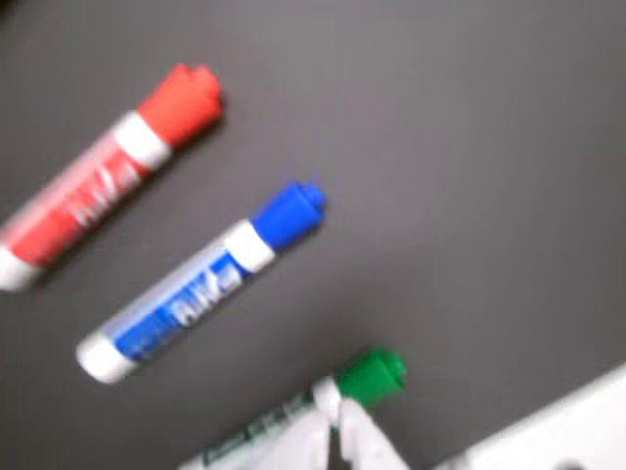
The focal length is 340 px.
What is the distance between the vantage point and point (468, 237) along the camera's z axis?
14.3cm

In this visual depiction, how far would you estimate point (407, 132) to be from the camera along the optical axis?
13.6 centimetres

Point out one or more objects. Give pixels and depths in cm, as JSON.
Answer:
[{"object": "green marker", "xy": [368, 381], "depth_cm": 14.3}, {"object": "blue marker", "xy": [200, 284], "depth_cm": 13.9}]

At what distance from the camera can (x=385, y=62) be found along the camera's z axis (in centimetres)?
13.1

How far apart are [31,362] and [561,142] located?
10.39 inches

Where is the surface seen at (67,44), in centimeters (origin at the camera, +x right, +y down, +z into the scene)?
(-10.0, -8.0, 13.8)

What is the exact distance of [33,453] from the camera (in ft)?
0.608

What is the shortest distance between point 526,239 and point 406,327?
6.2 centimetres

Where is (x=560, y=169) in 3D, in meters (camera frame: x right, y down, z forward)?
(0.098, -0.028, 0.134)

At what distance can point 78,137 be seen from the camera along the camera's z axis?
0.478 ft

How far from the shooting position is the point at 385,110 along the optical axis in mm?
134

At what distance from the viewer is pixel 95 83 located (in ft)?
0.462

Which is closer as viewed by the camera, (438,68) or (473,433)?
(438,68)

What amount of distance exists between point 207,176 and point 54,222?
0.206ft

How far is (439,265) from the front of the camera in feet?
0.481

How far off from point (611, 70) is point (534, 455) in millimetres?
171

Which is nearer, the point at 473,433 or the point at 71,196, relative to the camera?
the point at 71,196

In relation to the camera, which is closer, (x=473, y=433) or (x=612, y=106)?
(x=612, y=106)
